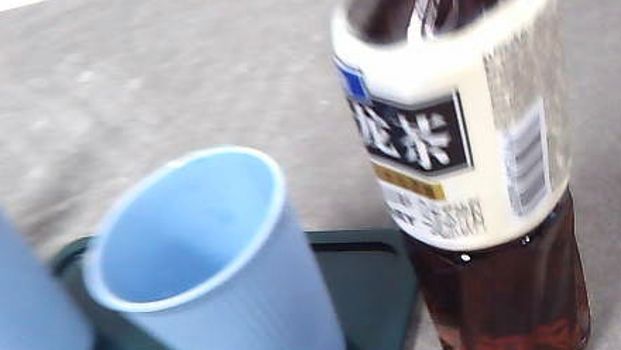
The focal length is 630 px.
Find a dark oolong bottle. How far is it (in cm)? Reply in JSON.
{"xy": [470, 188], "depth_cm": 16.9}
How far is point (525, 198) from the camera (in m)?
0.17
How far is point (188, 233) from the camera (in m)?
0.29
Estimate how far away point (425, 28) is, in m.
0.15
